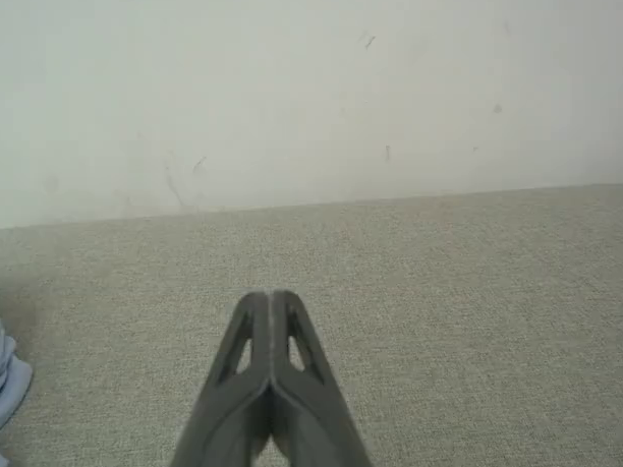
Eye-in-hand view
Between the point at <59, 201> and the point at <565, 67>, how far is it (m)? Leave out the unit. 0.613
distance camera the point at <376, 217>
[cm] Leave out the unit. 44.8
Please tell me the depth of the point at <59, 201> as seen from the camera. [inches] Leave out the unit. 23.8
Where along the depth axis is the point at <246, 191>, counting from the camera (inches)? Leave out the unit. 24.3
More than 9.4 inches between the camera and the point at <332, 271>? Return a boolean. true
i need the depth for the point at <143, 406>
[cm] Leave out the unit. 26.8
